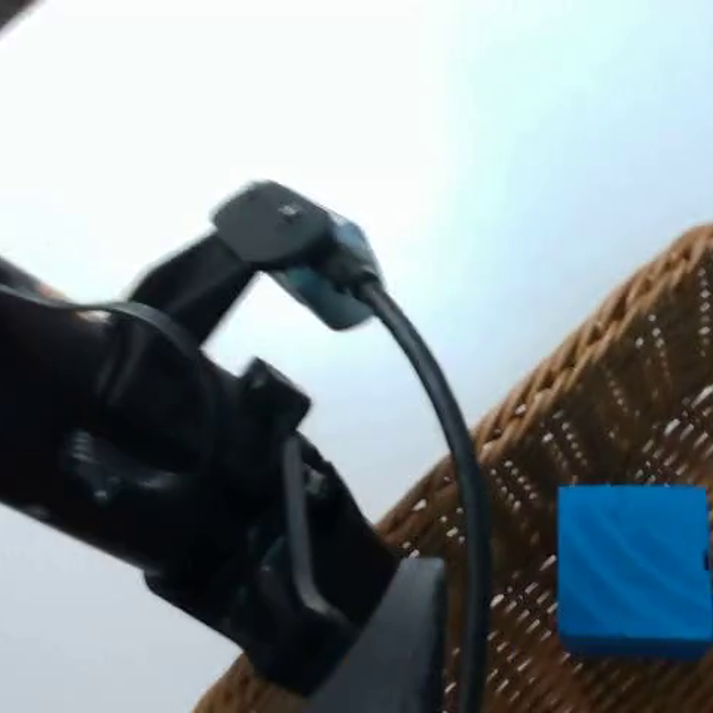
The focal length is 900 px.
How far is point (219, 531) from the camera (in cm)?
23.5
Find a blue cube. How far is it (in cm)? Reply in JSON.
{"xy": [635, 578], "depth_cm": 30.8}
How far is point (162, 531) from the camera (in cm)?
22.7
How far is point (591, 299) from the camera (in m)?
0.46
